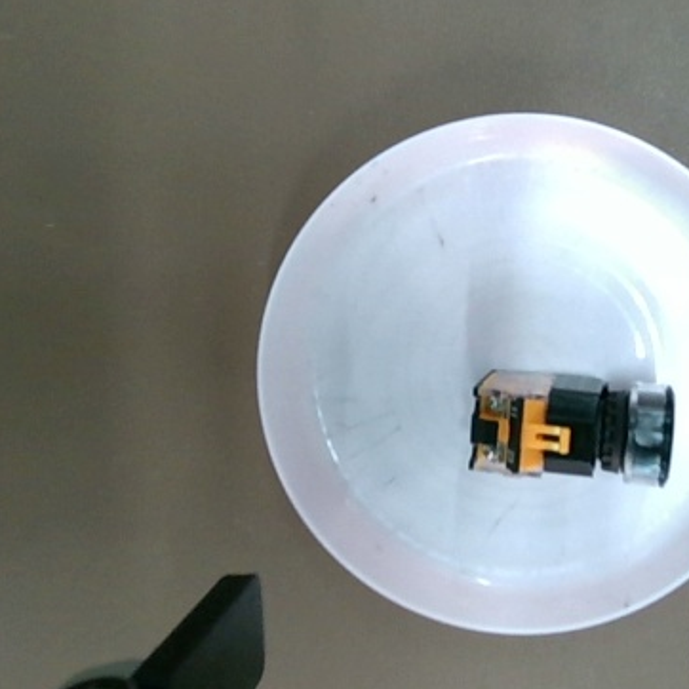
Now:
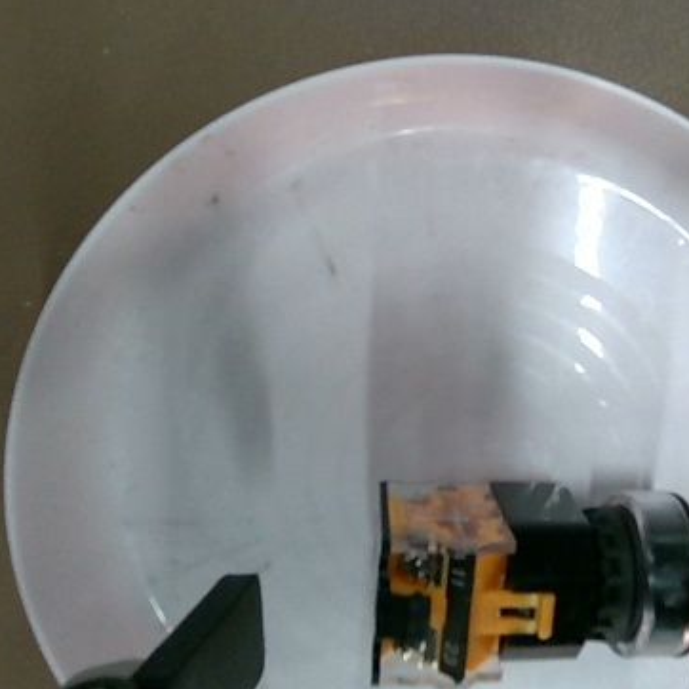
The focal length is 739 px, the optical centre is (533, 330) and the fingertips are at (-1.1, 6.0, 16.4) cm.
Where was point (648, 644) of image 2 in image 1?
[633, 463]
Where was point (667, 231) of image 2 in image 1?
[651, 217]
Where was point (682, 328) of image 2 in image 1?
[665, 281]
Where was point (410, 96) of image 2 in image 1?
[490, 136]
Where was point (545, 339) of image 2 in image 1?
[575, 286]
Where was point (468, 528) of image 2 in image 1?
[528, 387]
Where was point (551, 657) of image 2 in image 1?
[573, 473]
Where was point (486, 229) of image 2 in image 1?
[536, 216]
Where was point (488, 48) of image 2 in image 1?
[538, 106]
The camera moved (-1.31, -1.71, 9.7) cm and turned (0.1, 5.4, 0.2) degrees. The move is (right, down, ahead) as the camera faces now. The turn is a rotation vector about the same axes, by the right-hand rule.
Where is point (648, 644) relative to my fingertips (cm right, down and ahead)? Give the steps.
In image 1: (633, 463)
Lens distortion: small
With the camera's turn undone = (633, 463) rotated by (-0.1, -5.4, -0.2) degrees = (563, 463)
Parallax in y = 463 - 644 = -181 px
Pixels from centre = 463 - 330 = 133 px
Depth = (focal length · move down - pixels from centre · move ahead) / parallax = (739 · (-1.71) - 133 · 9.7) / (-181) = (-1263.69 - 1290.1) / (-181) = -2553.79 / (-181) = 14.1 cm
Right of the camera = (x - centre x) · depth / focal length = (648 - 533) · 14.1 / 739 = 2.2 cm
Down from the camera = (y - centre y) · depth / focal length = (644 - 330) · 14.1 / 739 = 6.0 cm
Offset = (right, down, depth) - fingertips = (2.2, 6.0, 14.1) - (-1.1, 6.0, 16.4) = (3.3, 0.0, -2.3) cm
Between the fingers? maybe
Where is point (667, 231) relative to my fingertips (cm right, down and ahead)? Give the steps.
In image 1: (651, 217)
Lens distortion: small
With the camera's turn undone = (651, 217) rotated by (-0.1, -5.4, -0.2) degrees = (580, 219)
Parallax in x = 580 - 667 = -87 px
Pixels from centre = 580 - 533 = 47 px
Depth = (focal length · move right - pixels from centre · move ahead) / parallax = (739 · (-1.31) - 47 · 9.7) / (-87) = (-968.09 - 455.9) / (-87) = -1423.99 / (-87) = 16.4 cm
Right of the camera = (x - centre x) · depth / focal length = (667 - 533) · 16.4 / 739 = 3.0 cm
Down from the camera = (y - centre y) · depth / focal length = (231 - 330) · 16.4 / 739 = -2.2 cm
Offset = (right, down, depth) - fingertips = (3.0, -2.2, 16.4) - (-1.1, 6.0, 16.4) = (4.1, -8.2, 0.0) cm
Between the fingers? no
